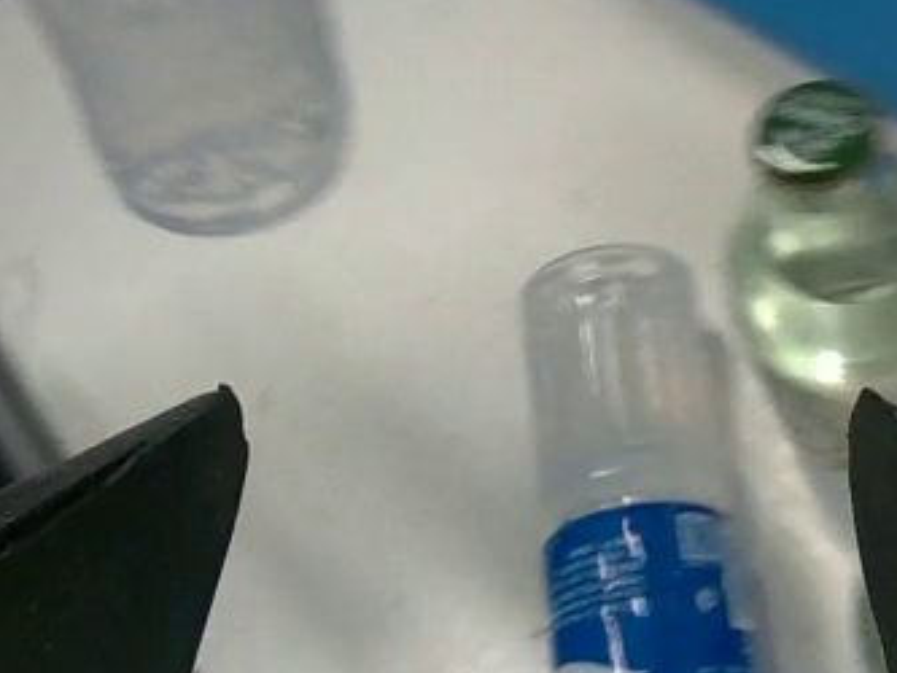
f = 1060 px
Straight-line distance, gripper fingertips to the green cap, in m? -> Around 0.112 m
